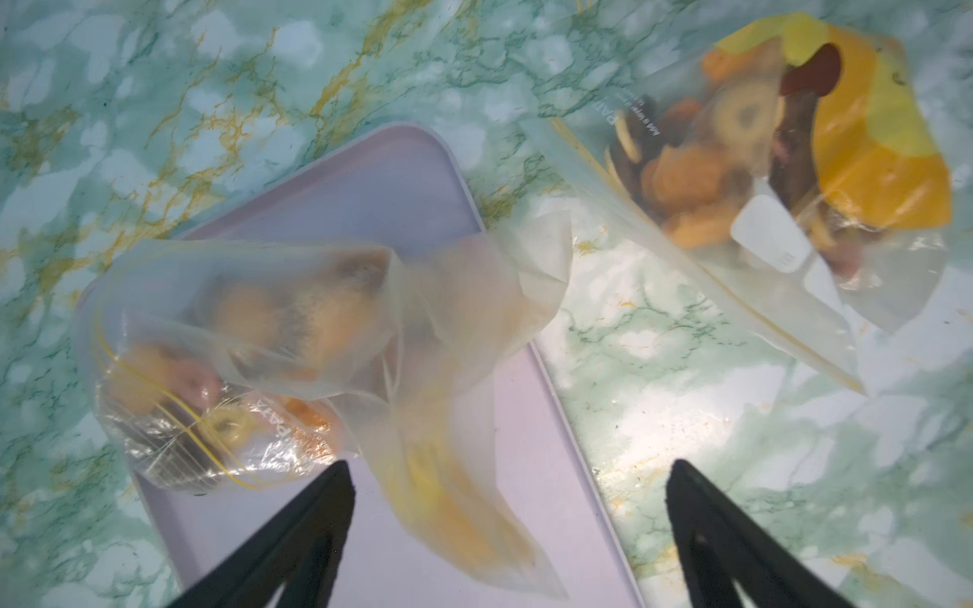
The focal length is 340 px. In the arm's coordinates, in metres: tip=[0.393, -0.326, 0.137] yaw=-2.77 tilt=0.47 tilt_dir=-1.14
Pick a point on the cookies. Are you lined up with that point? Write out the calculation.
Cookies: pixel (231, 421)
Spot straight below the gripper: (507, 370)
Error right in the picture ≈ -0.140 m
Error up in the picture ≈ -0.013 m
Picture right, in the arm's axes = (cos(yaw), sin(yaw)) = (cos(-2.77), sin(-2.77)) = (-0.932, -0.363)
Picture up, in the arm's axes = (-sin(yaw), cos(yaw)) = (0.363, -0.932)
Move = error right * picture right + error up * picture up = -0.140 * (-0.932, -0.363) + (-0.013) * (0.363, -0.932) = (0.126, 0.063) m
Goal = tip + move = (0.393, -0.326) + (0.126, 0.063) = (0.519, -0.263) m
Distance to move = sqrt(0.126^2 + 0.063^2) = 0.141 m
Lined up (within 0.02 m)? 0.141 >= 0.02, so no
